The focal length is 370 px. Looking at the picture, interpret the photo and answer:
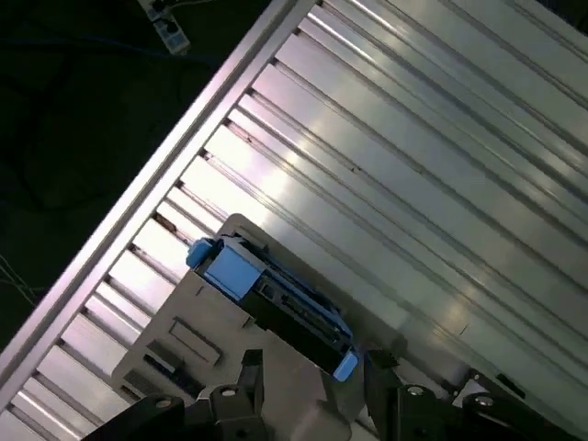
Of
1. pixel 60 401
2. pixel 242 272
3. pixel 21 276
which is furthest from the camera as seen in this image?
pixel 21 276

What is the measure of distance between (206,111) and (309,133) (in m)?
0.109

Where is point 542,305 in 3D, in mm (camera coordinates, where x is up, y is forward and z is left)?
(-82, 366, -255)

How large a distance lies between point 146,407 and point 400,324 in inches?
12.03

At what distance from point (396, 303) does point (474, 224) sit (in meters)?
0.113

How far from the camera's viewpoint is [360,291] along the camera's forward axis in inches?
14.39

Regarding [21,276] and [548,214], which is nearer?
[548,214]

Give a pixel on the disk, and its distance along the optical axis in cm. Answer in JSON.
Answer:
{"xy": [276, 299], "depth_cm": 21.2}

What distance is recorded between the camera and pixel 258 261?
9.29 inches

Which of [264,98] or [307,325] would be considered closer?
[307,325]

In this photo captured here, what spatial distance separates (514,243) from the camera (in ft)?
1.211

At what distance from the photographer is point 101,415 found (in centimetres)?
36.1

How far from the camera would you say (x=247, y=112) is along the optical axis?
0.376 meters

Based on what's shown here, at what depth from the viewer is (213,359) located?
0.344 m

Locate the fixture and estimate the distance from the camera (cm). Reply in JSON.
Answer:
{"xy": [184, 340], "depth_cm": 34.7}

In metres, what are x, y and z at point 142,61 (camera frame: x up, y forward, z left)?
(0.547, 1.208, 0.498)

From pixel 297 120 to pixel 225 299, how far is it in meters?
0.192

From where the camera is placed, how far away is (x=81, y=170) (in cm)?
120.0

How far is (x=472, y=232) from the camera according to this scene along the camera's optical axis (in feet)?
1.210
